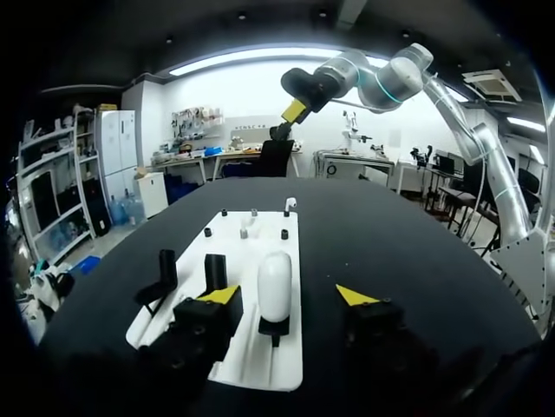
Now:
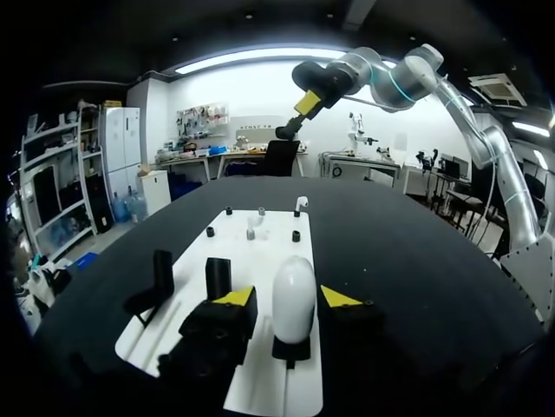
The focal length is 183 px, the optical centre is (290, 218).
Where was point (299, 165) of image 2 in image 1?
[294, 164]
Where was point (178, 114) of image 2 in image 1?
[173, 115]
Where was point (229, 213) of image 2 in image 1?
[224, 214]
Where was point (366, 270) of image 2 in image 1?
[348, 264]
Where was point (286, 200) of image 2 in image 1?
[277, 200]
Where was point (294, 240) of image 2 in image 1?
[283, 238]
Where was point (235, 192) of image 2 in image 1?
[230, 194]
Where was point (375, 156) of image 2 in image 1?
[369, 154]
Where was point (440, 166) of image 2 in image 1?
[434, 162]
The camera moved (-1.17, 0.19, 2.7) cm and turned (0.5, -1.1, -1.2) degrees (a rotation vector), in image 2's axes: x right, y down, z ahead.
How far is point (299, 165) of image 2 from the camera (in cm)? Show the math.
Same point in image 1: (294, 164)
Lens distortion: small
With the camera's turn undone = (294, 164) rotated by (-0.5, 1.1, 1.2) degrees = (299, 166)
Parallax in y = 166 - 165 = 1 px, too small to triangulate
Estimated depth: about 265.4 cm
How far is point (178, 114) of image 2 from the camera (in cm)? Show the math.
Same point in image 1: (173, 115)
Lens distortion: too large to triangulate
Estimated depth: about 274.3 cm
